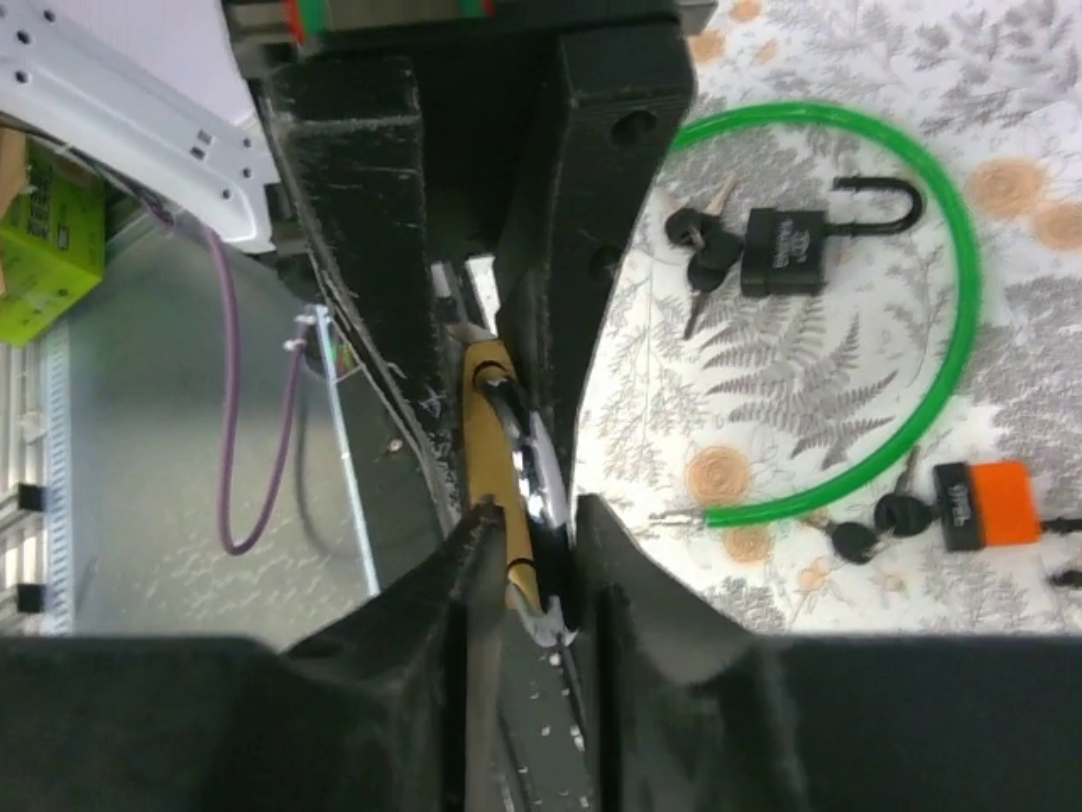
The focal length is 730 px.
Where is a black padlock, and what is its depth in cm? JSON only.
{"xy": [781, 266], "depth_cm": 44.3}
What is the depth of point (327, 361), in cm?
62.4
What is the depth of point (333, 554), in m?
0.565
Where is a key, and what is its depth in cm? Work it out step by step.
Position in the image: (851, 537)
Endpoints: (805, 517), (874, 552)
Span in pixels = sqrt((874 - 805)^2 + (552 - 517)^2) = 77 px
Actual span ≈ 4.1 cm
Distance from the camera = focal length * actual span / span in pixels = 730 * 4.1 / 77 = 38.9 cm
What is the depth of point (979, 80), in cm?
44.8
